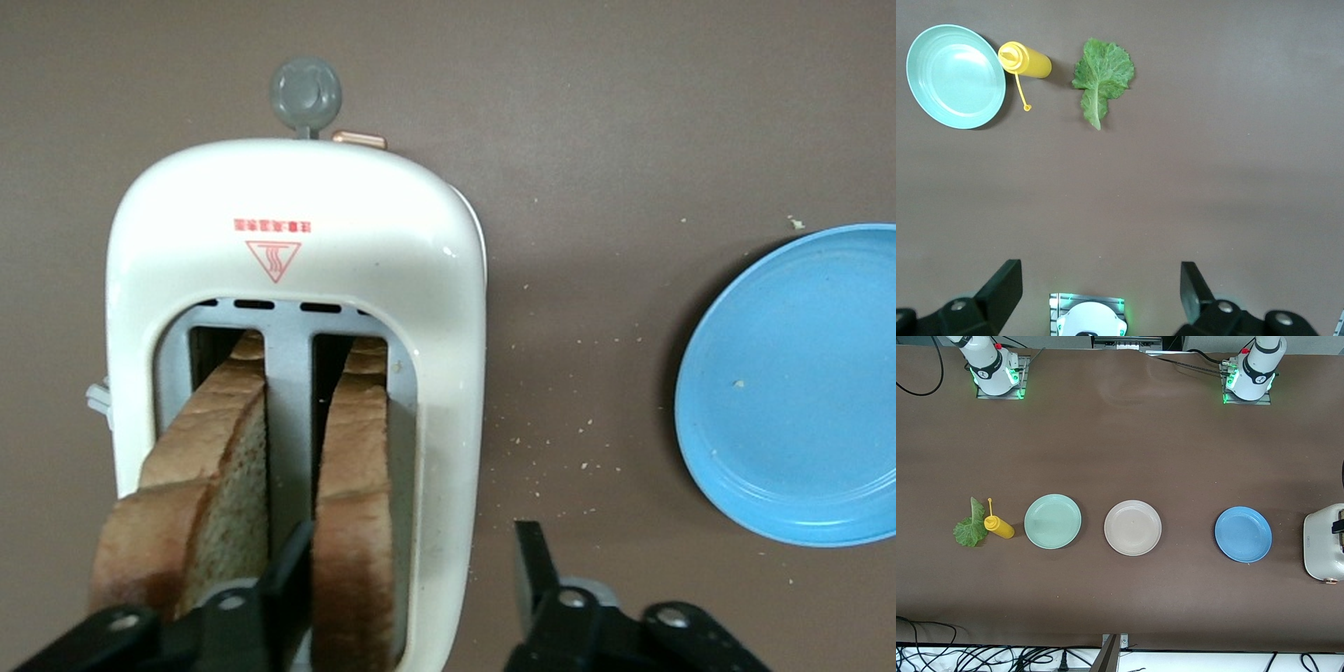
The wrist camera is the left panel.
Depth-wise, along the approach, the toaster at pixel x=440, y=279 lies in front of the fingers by 0.6 inches.
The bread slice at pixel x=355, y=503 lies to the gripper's left.
